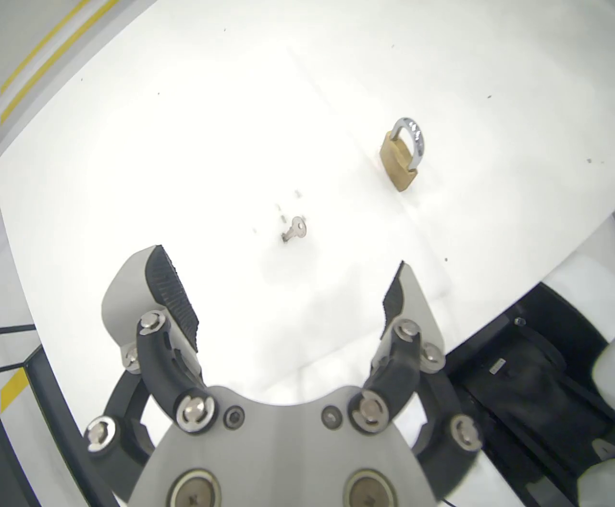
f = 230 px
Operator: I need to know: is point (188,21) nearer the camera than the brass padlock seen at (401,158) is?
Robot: no
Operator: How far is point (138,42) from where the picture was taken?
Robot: approx. 29.9 centimeters
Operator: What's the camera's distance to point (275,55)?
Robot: approx. 25.7 centimeters
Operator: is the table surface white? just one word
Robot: yes
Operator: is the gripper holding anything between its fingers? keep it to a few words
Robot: no, it's empty
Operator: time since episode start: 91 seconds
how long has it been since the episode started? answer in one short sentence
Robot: it's been 91 seconds since the episode started.
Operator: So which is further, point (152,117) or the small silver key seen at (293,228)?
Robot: point (152,117)
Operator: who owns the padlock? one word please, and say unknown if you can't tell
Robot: unknown
